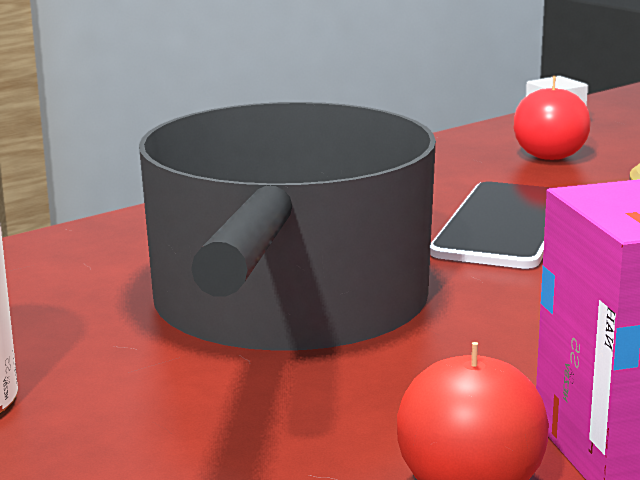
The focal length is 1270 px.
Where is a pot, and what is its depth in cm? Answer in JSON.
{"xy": [325, 242], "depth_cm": 66.9}
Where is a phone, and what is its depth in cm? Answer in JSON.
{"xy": [496, 227], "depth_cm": 84.3}
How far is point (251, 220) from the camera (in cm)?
55.0
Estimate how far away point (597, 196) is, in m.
0.559
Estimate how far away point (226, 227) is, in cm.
52.6
